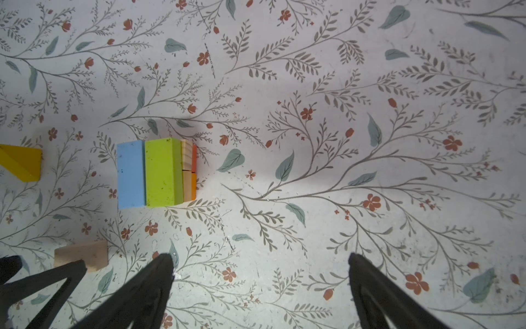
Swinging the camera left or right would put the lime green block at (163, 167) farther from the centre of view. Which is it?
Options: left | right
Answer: right
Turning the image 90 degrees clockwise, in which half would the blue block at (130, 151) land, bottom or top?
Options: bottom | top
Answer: top
